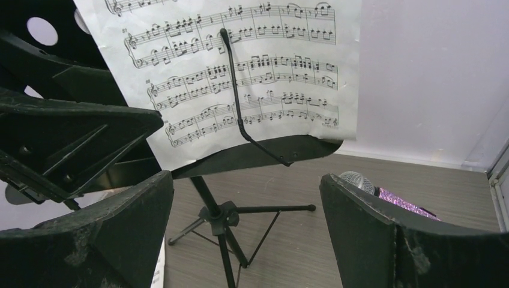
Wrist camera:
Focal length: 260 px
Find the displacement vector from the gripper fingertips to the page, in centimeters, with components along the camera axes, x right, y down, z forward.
3.6, -10.0, 4.7
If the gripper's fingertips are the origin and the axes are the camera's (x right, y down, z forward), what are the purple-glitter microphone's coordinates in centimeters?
16.2, 2.8, 23.0
